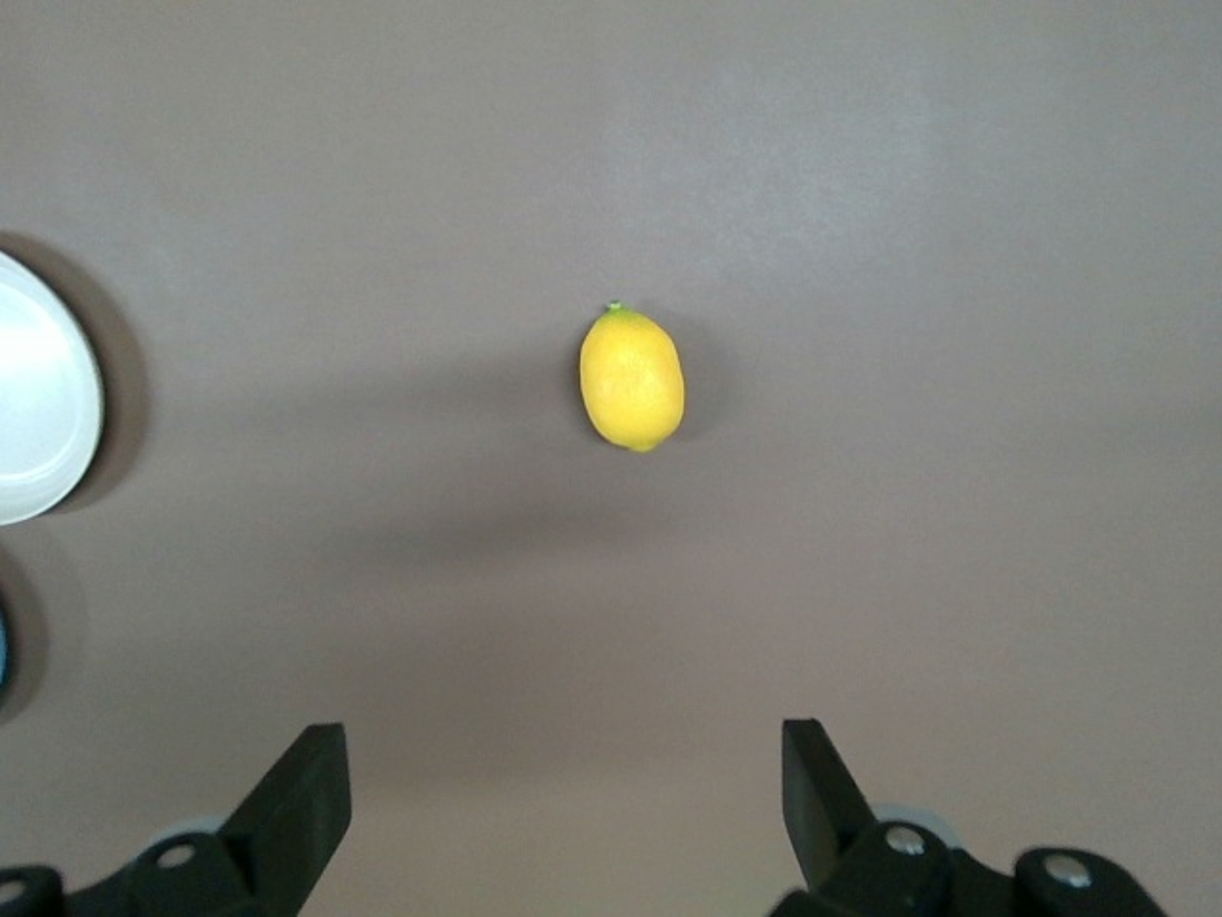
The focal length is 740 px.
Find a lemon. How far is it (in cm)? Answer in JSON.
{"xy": [631, 358], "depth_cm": 42.7}
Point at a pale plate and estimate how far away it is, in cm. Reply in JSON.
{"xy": [48, 367], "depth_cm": 48.9}
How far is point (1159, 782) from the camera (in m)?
0.53
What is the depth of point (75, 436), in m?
0.49
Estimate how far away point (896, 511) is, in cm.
49.2
